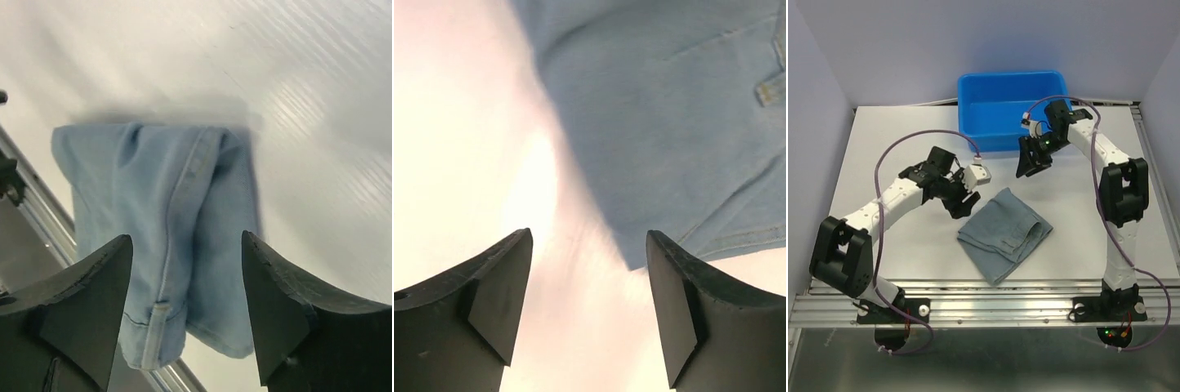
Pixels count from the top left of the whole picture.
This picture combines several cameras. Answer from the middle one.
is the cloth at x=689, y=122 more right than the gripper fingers yes
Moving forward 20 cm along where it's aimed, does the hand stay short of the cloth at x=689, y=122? no
